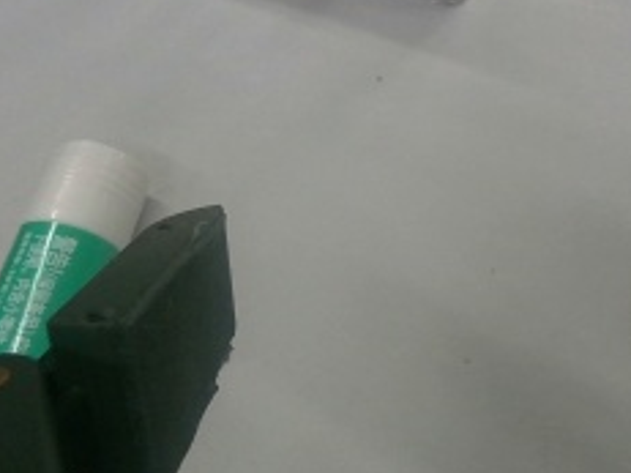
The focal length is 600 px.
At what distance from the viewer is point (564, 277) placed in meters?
0.144

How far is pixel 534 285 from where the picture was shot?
14.5 cm

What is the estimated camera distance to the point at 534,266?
147 millimetres

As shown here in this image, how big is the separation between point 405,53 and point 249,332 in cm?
10.5

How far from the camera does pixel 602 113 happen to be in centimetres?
16.7

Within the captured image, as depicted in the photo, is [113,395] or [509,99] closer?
[113,395]

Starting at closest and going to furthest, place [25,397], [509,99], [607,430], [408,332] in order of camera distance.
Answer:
[25,397] → [607,430] → [408,332] → [509,99]

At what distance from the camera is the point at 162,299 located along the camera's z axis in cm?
7.7

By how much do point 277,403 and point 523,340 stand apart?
6.1 centimetres

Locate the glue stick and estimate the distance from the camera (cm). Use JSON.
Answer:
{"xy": [55, 258], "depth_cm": 15.2}

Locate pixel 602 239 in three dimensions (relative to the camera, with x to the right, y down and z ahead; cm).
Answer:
(7.5, 0.1, 14.7)

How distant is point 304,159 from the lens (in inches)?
7.14

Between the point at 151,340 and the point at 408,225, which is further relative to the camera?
the point at 408,225

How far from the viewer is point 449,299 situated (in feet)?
0.486

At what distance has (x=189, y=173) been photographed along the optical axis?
188 mm

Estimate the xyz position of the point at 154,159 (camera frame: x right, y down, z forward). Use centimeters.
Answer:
(-4.9, -2.4, 19.4)

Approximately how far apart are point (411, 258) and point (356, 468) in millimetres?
55

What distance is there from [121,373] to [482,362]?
93 mm
